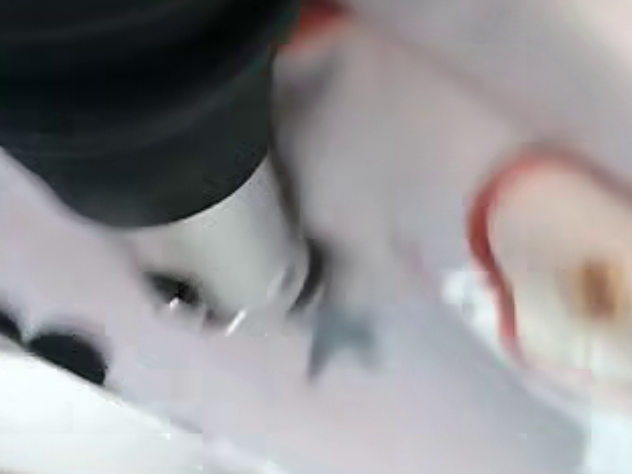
Looking at this photo, what's the depth of the surface at (161,209)? In inches, please. Return JSON.

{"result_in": 2.7}

The surface at (458,408) — depth? In inches, please. Return JSON.

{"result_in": 3.8}

Which has the larger depth value, the surface at (57,169) or the surface at (521,161)? Return JSON.

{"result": "surface at (521,161)"}

farther from camera: the surface at (460,460) or the surface at (173,187)? Return JSON.

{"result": "surface at (460,460)"}

Along the viewing direction, how far away is the surface at (13,193)? In inches, please. Return JSON.

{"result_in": 4.0}

